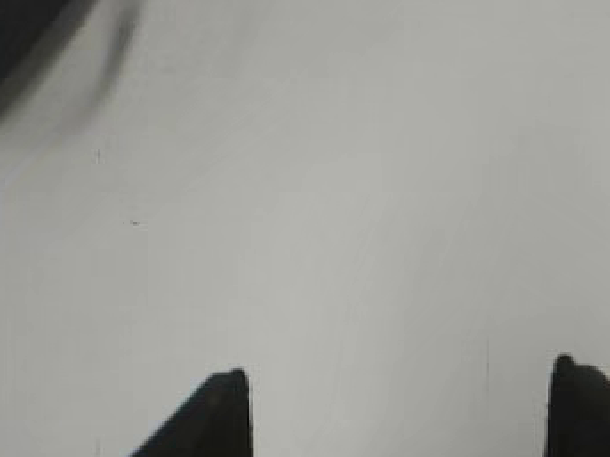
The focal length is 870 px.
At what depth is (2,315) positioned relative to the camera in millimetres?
396

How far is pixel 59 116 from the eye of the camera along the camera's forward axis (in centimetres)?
46.2

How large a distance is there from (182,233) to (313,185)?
6.6cm

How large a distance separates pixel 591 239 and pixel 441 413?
113 millimetres

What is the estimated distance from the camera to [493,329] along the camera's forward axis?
0.371 metres

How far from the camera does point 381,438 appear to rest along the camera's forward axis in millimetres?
348

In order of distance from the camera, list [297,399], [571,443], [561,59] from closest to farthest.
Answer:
[571,443]
[297,399]
[561,59]

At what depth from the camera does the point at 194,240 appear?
1.350 ft

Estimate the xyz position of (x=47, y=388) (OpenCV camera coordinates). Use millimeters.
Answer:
(-105, 66, 374)

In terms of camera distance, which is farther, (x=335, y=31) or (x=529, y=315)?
(x=335, y=31)

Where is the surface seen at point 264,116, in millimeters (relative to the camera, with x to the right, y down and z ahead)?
(-21, -57, 454)

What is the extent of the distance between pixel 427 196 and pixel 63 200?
0.172 m

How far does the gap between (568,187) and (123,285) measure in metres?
0.212

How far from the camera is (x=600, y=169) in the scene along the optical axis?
1.368 ft

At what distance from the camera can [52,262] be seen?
1.347ft

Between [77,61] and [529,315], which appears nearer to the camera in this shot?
[529,315]

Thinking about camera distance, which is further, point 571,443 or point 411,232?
point 411,232

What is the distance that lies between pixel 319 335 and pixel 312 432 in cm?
4.5

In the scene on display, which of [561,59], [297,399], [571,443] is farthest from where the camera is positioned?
[561,59]

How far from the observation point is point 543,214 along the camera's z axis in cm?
40.4

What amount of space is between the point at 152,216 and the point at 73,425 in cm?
10.5

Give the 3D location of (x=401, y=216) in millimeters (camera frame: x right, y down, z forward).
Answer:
(45, -6, 411)

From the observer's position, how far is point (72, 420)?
14.36 inches
